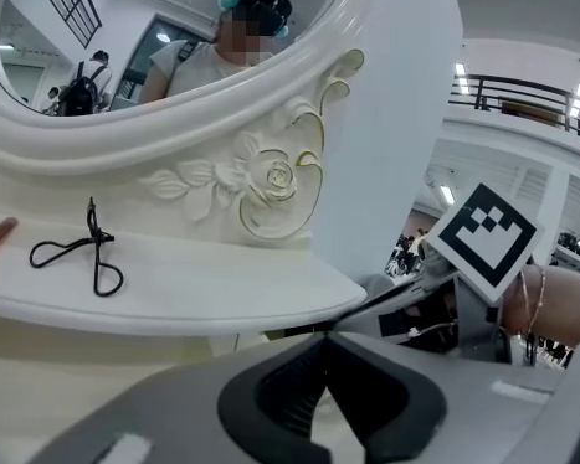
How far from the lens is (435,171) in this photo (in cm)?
284.7

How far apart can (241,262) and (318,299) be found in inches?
3.71

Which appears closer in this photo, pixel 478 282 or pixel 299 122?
pixel 478 282

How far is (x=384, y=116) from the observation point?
33.5cm

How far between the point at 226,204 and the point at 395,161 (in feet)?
1.39

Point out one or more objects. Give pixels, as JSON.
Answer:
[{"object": "curler", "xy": [96, 238]}, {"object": "oval mirror", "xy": [169, 16]}]

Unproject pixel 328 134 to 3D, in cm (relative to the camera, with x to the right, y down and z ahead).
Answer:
(5.8, -16.1, 28.6)

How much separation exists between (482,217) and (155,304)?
220 millimetres

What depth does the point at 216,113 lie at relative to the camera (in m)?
0.17

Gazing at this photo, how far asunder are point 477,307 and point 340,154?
1.006 feet

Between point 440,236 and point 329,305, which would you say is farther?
point 329,305

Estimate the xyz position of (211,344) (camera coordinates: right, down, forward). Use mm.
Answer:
(-86, 116, 177)

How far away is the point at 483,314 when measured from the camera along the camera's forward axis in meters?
0.07

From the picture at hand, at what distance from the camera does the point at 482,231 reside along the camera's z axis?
80 mm

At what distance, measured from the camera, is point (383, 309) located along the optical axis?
0.419ft

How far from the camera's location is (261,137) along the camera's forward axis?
8.25 inches

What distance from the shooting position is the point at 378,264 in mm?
580

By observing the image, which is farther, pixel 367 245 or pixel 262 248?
pixel 367 245
